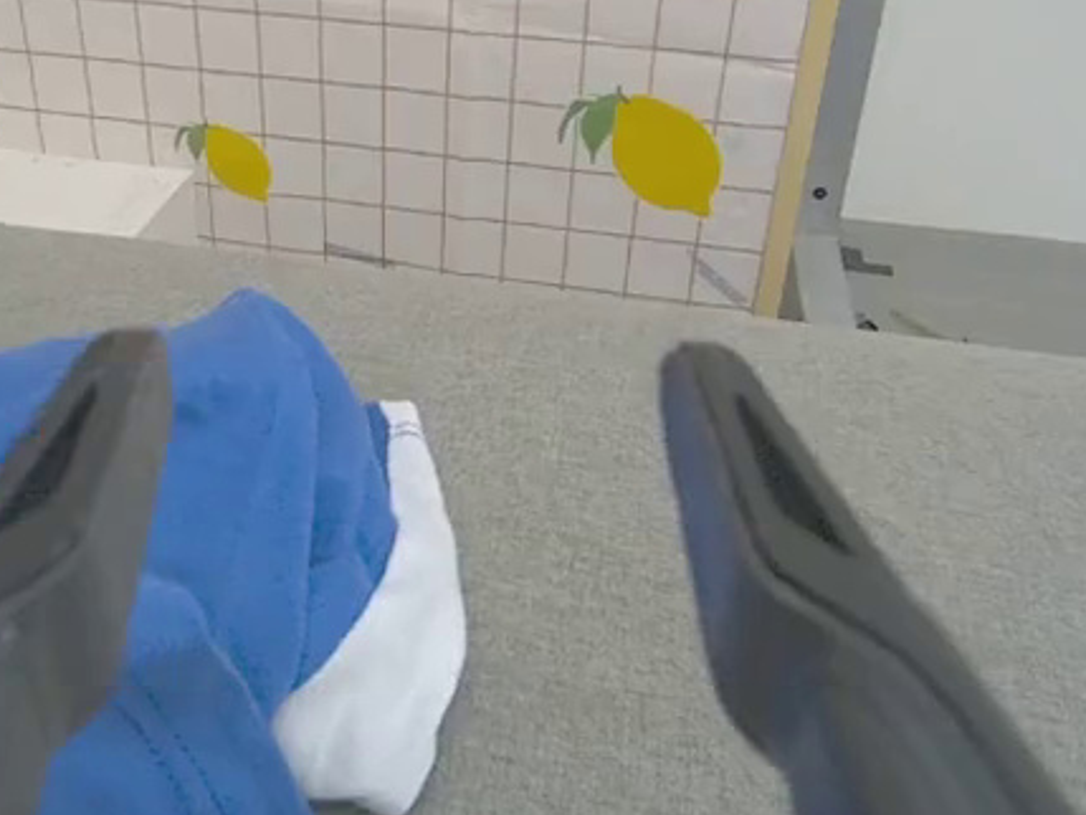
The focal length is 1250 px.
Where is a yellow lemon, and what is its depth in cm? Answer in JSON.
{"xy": [667, 150], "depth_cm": 91.7}
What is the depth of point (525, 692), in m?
0.280
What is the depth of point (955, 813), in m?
0.066
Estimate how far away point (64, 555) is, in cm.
8.5
